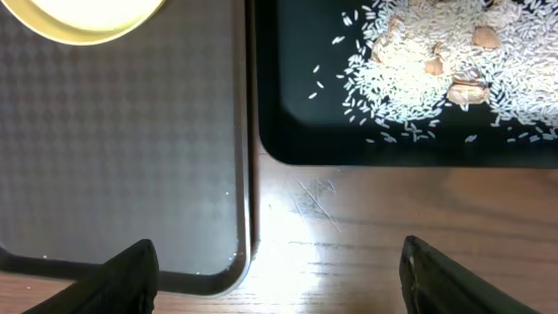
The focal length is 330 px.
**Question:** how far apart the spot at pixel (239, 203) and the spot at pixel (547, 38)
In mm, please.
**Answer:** It's about 253mm.

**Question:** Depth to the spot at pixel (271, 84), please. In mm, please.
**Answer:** It's roughly 256mm from the lens.

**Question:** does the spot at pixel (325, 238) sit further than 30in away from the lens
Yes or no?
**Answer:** No.

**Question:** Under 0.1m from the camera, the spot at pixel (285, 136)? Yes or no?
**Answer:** No.

